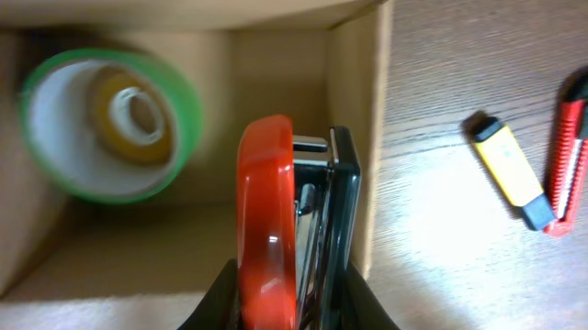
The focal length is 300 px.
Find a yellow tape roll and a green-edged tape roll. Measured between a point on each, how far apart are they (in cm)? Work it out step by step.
Yellow tape roll: pixel (113, 82), depth ≈ 20.1 cm
Green-edged tape roll: pixel (101, 178), depth ≈ 19.0 cm
Gap in the image plane ≈ 6.5 cm
Depth gap = 20.1 − 19.0 = 1.1 cm
Straight-line distance = √(gap in the image plane² + depth gap²) = √(6.5² + 1.1²) = 6.6 cm
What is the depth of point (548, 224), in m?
0.27
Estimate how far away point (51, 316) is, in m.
0.15
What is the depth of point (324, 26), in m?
0.19
